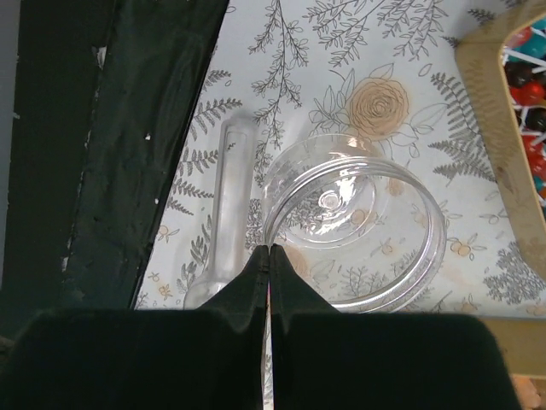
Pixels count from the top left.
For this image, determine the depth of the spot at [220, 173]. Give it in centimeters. 23.1 centimeters
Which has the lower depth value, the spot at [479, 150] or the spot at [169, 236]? the spot at [479, 150]
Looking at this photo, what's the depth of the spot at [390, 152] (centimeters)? 23.5 centimeters
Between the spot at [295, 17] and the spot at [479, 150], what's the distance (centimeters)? 15.2 centimeters
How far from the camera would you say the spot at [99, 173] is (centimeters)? 25.9 centimeters
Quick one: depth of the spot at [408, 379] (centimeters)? 3.0 centimeters
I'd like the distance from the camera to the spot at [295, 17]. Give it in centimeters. 20.3 centimeters
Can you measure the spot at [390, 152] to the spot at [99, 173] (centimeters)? 21.9 centimeters
